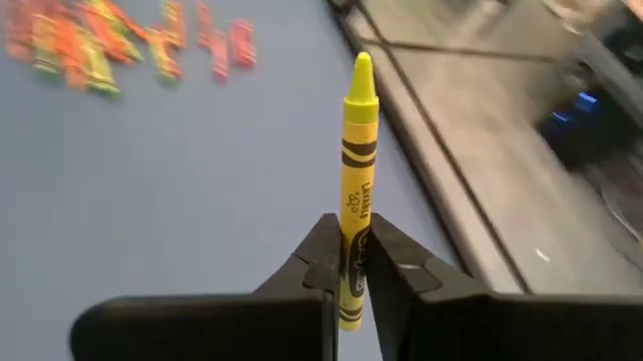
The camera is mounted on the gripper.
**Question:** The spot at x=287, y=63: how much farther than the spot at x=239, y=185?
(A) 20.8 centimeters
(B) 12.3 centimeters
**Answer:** B

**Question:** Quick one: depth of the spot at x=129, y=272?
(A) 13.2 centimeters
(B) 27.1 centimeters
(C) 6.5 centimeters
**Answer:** B

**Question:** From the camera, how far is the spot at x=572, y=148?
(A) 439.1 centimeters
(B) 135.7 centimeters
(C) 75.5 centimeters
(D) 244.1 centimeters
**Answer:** D

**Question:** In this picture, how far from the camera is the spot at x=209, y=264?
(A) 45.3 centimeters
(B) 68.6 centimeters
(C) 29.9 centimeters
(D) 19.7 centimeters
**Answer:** C

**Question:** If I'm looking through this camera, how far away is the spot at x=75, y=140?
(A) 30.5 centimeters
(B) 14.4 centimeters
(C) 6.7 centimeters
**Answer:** A

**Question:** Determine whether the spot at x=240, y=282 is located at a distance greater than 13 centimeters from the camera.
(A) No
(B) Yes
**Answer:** B

